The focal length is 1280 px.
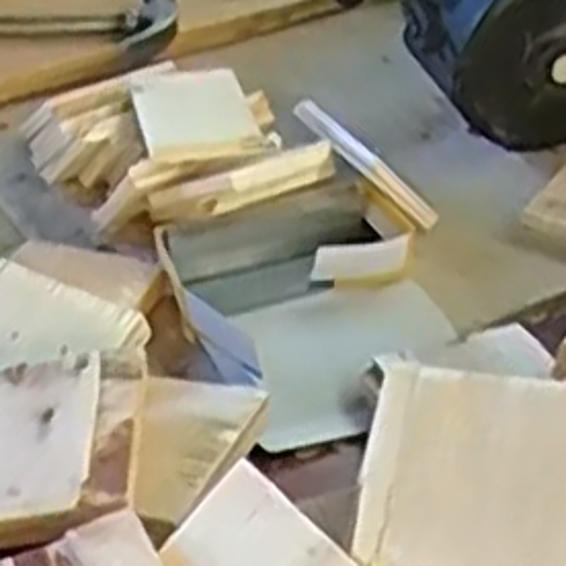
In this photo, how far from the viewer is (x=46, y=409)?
21.40 inches

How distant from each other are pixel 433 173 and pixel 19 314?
296 millimetres

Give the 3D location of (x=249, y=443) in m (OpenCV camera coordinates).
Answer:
(-0.015, 0.070, 0.560)

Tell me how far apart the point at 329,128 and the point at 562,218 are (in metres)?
0.14

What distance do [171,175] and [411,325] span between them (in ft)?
0.50

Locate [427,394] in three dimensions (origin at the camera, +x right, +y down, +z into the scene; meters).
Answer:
(0.054, 0.042, 0.490)

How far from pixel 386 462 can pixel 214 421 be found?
10.0cm

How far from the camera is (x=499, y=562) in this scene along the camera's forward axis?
1.489 feet

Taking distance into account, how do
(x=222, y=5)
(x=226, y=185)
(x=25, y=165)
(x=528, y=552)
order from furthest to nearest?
1. (x=222, y=5)
2. (x=25, y=165)
3. (x=226, y=185)
4. (x=528, y=552)

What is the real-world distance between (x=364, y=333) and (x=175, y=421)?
0.14 meters

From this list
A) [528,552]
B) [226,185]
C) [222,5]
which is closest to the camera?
[528,552]

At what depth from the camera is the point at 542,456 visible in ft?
1.52

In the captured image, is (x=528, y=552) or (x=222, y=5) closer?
(x=528, y=552)

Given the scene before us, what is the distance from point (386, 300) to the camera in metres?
0.67

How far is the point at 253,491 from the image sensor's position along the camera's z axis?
0.48 metres

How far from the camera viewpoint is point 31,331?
600 millimetres

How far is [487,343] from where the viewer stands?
63.2cm

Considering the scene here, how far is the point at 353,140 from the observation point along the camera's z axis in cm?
70.9

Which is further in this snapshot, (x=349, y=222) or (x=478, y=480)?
(x=349, y=222)

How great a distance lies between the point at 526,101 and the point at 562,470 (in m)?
0.37

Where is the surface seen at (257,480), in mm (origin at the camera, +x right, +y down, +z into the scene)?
(-10, 73, 481)

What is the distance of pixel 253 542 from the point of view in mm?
471
